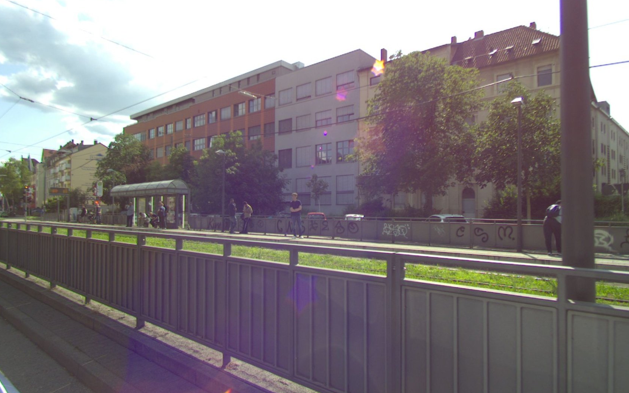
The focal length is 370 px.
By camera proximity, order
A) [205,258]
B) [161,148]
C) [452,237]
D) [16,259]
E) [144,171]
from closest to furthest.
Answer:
[16,259]
[205,258]
[452,237]
[144,171]
[161,148]

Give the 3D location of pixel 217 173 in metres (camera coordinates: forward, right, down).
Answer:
(37.73, -10.02, -2.30)

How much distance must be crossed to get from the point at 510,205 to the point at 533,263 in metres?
15.9

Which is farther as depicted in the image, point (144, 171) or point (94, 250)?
point (144, 171)

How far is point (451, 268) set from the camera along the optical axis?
10.4 m

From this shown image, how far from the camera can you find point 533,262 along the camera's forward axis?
9.47 m

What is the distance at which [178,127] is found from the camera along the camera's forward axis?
70.7 meters

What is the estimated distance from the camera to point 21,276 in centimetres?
663

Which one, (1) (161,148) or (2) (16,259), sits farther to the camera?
(1) (161,148)

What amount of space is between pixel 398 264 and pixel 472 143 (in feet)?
56.9

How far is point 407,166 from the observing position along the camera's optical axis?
80.4ft

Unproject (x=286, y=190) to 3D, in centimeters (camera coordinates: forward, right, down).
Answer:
(4443, -337, -64)

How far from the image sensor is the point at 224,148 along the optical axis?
42463 mm

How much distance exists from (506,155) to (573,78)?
69.3 ft

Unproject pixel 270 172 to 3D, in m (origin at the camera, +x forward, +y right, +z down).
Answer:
(42.71, -5.13, -2.67)

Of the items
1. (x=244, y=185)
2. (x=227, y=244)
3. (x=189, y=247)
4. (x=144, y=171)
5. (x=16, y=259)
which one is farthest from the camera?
(x=144, y=171)

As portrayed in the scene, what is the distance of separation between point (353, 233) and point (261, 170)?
26.5m

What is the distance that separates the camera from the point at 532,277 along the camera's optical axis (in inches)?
363

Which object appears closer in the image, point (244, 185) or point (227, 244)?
point (227, 244)

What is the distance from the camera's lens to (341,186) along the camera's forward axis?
46762 millimetres

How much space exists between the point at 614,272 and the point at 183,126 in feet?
230

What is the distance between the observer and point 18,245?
21.8ft

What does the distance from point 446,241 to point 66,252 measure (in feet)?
37.9
